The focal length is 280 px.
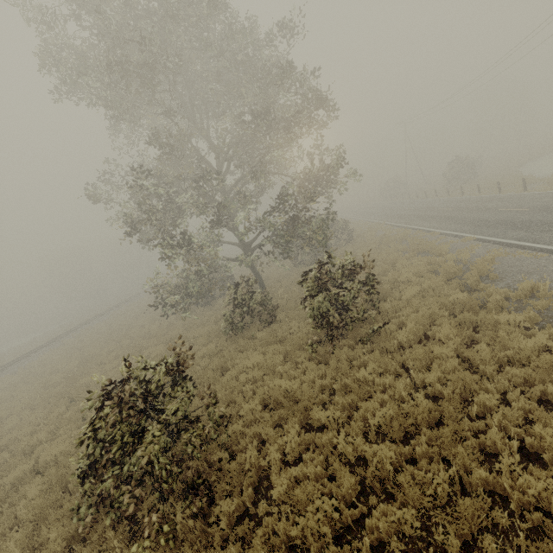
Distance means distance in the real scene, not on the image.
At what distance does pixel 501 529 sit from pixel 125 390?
6.46 metres

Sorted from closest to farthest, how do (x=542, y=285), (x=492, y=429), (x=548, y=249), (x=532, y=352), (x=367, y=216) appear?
(x=492, y=429) < (x=532, y=352) < (x=542, y=285) < (x=548, y=249) < (x=367, y=216)

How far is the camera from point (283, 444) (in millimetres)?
6148

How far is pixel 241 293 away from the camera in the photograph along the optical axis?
508 inches

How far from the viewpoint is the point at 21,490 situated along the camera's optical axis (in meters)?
7.81

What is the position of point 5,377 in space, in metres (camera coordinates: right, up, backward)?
(-21.02, -7.81, -21.45)

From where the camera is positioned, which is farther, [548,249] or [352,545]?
[548,249]

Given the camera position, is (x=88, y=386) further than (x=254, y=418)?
Yes

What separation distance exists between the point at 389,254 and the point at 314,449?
45.1 feet

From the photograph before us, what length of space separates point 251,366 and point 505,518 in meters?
7.20

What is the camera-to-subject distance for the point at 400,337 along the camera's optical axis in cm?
823

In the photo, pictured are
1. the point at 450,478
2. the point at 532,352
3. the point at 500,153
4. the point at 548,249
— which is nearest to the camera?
the point at 450,478

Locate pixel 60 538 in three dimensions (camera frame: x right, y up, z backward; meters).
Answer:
(-4.73, -5.73, -6.04)

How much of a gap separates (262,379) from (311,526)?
16.8 feet

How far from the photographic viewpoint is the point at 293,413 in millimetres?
7344

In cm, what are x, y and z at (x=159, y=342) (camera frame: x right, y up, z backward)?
(-703, -397, -1659)

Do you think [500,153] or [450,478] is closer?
[450,478]

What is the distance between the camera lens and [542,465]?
14.5 feet

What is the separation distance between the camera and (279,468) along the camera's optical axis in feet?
19.3

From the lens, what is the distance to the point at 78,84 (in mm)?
13625
